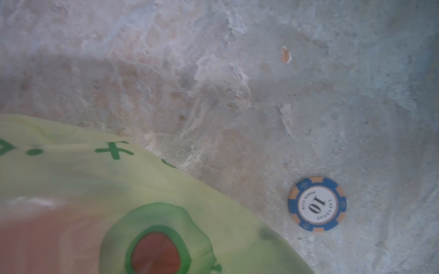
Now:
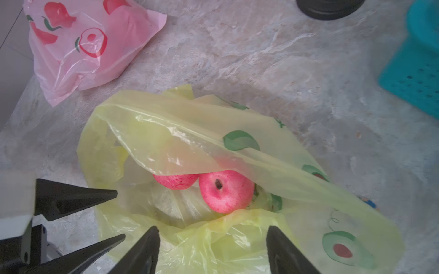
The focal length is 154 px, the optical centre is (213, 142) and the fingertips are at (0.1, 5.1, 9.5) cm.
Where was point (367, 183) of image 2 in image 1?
[317, 146]
